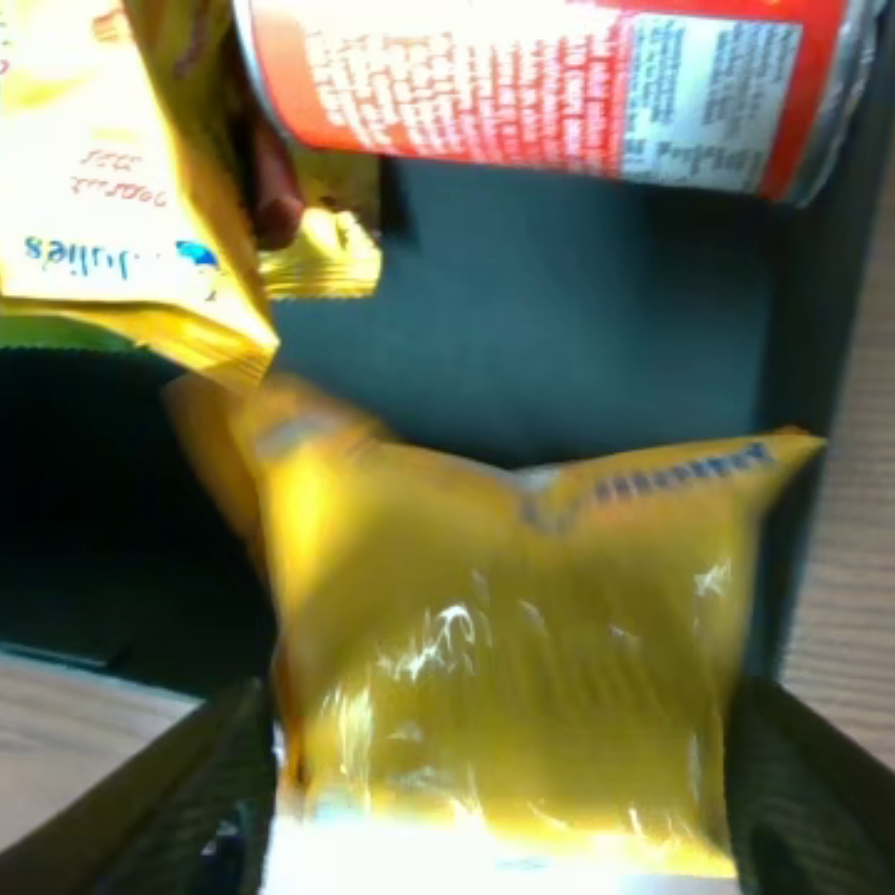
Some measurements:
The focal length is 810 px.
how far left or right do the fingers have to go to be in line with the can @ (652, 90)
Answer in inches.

Right: 1.0 in

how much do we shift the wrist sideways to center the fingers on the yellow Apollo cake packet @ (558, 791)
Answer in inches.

Right: 0.3 in

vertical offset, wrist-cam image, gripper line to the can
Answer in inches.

Up: 2.7 in

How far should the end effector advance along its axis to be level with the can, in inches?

2.8 in

